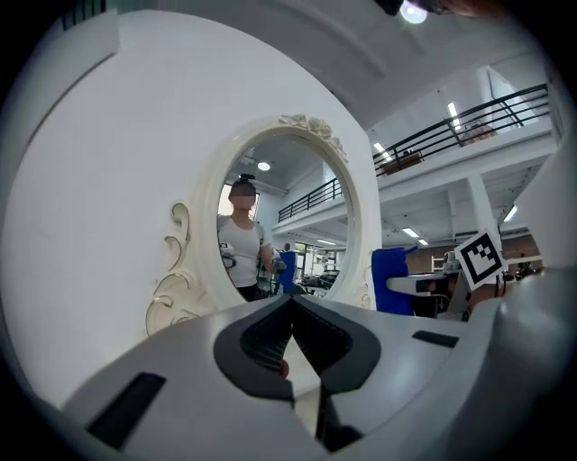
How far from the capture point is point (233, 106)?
0.912 ft

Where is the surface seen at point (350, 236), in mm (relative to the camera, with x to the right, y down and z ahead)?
(226, 30, 485)

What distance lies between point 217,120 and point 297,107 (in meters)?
0.319

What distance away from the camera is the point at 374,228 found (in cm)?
57.9

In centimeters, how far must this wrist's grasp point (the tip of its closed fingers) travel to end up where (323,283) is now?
221.9

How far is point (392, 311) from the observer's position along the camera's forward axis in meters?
0.176

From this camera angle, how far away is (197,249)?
8.48 inches

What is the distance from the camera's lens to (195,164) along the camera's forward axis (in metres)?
0.228

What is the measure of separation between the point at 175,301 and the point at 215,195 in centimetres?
21.2

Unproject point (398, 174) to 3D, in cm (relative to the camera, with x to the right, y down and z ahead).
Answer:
(202.4, -102.0, 205.7)

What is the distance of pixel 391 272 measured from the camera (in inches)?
7.65

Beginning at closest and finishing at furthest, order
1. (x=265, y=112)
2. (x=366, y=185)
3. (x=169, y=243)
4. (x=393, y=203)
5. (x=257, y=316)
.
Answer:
(x=257, y=316) → (x=169, y=243) → (x=265, y=112) → (x=366, y=185) → (x=393, y=203)

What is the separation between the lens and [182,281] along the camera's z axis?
0.196 m

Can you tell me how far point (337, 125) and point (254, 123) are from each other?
47.3cm

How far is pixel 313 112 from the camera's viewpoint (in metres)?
0.461

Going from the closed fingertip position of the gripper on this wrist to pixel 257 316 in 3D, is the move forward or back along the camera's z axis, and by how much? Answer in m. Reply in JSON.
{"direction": "back", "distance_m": 0.041}

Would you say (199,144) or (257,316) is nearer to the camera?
(257,316)

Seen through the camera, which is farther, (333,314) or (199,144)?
(199,144)

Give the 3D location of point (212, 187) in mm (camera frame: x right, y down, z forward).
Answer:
(-152, -80, 238)

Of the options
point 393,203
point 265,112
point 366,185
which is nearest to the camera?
point 265,112

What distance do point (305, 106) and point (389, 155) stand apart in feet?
10.571

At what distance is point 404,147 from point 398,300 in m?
3.629

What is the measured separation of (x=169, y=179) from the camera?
0.202m

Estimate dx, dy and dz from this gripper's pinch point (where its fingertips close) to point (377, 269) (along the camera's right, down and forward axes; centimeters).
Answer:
(15.1, 2.2, 10.8)

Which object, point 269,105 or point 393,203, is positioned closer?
point 269,105

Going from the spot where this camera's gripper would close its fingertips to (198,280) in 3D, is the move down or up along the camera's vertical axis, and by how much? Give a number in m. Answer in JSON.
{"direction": "down", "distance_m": 0.041}

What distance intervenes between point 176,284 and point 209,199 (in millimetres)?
170
